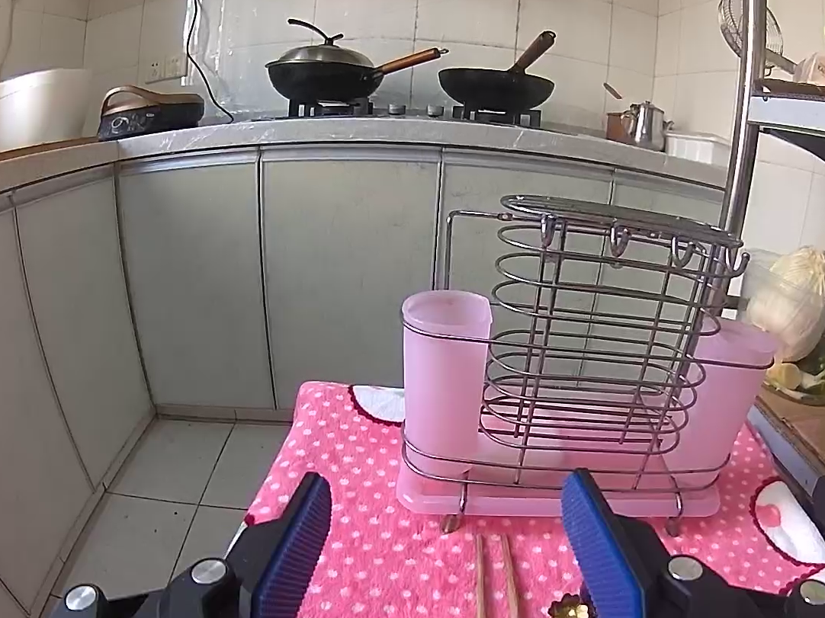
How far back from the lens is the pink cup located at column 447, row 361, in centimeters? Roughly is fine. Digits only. 30
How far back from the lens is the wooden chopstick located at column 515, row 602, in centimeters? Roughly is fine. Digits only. 28
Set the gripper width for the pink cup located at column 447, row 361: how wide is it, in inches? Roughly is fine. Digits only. 2
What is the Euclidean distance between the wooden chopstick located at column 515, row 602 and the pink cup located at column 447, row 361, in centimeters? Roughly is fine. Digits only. 17
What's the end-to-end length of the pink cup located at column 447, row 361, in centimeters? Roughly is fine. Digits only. 14
